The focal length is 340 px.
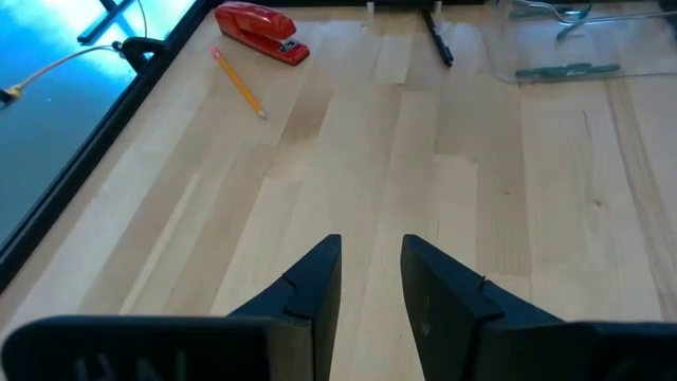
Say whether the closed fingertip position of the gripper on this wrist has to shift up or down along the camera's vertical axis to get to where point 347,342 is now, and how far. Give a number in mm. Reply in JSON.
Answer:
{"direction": "down", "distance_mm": 108}

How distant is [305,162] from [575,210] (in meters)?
0.285

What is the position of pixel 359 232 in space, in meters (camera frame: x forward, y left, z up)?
(0.346, -0.018, -0.039)

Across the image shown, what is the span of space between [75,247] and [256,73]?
12.79 inches

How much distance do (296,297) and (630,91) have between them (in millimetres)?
500

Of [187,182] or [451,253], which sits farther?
[187,182]

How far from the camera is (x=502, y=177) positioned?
14.06 inches

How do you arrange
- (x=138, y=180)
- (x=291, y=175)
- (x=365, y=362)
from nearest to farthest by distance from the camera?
(x=365, y=362) → (x=291, y=175) → (x=138, y=180)

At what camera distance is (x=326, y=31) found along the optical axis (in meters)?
0.550

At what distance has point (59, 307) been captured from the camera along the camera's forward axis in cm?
34.6

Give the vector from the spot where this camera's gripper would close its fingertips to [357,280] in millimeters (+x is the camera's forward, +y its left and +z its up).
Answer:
(210, -4, -62)

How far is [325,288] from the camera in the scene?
0.226 ft

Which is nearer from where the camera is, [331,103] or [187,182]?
[187,182]

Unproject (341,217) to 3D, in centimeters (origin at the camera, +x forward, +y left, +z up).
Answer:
(35.8, 0.0, -2.4)

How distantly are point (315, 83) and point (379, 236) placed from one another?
0.255 m

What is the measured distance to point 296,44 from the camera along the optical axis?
0.513m

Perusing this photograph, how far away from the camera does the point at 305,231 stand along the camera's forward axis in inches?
13.99

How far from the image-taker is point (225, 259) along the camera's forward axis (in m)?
0.350

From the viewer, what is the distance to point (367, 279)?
0.319 m

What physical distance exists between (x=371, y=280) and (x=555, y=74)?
1.145 ft

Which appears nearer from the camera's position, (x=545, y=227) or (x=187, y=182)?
(x=545, y=227)

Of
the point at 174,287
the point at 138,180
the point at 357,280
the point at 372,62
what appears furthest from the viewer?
the point at 372,62

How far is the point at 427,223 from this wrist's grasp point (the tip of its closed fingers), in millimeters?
243

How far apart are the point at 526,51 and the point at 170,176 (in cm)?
49.3

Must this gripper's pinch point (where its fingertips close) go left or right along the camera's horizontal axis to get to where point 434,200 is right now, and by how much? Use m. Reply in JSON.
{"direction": "right", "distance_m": 0.085}

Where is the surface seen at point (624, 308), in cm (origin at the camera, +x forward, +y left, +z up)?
(27.5, -23.0, -9.3)

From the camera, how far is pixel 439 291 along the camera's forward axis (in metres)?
0.074
